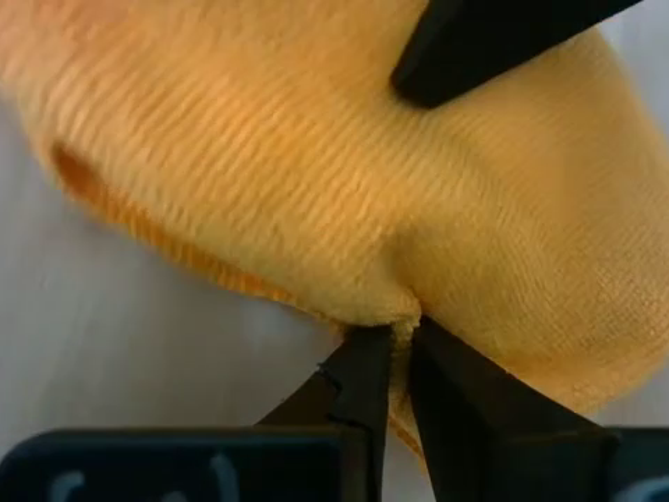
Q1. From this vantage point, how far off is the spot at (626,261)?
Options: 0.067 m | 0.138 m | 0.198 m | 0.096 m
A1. 0.096 m

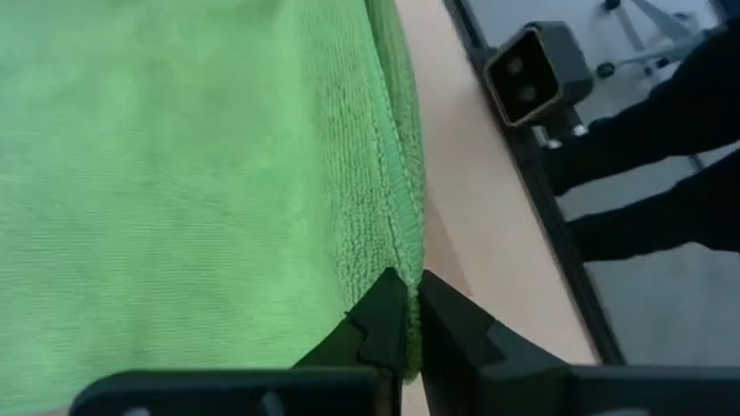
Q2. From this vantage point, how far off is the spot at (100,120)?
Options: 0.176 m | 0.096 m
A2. 0.176 m

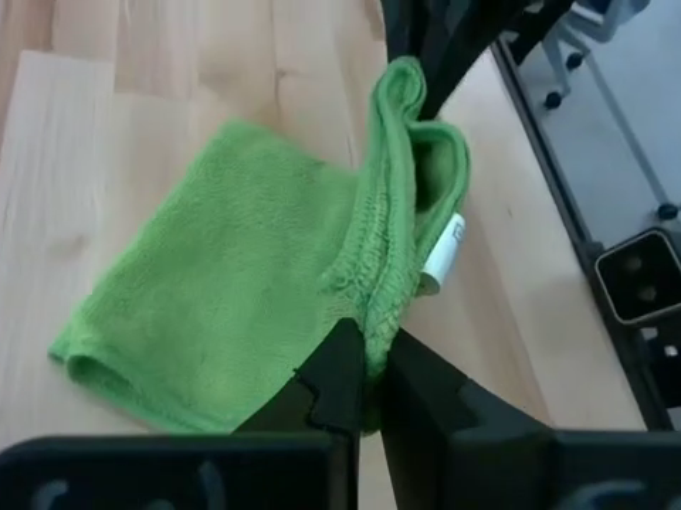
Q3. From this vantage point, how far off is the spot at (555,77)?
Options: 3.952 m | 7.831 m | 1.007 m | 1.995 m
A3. 1.995 m

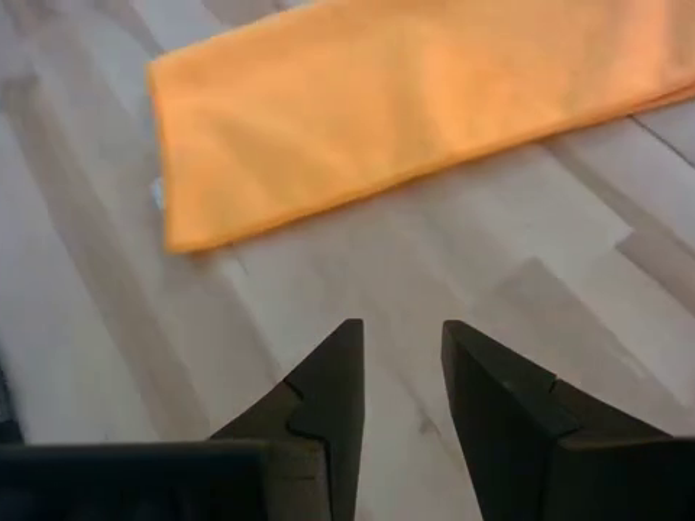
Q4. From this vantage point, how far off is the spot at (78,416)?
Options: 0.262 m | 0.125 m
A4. 0.262 m

